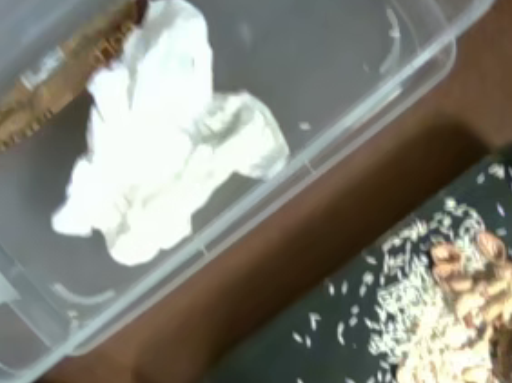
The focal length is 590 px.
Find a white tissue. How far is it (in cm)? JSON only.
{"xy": [178, 135], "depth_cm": 33.3}
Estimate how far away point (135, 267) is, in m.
0.378
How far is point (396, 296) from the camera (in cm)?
37.8
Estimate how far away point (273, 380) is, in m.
0.386
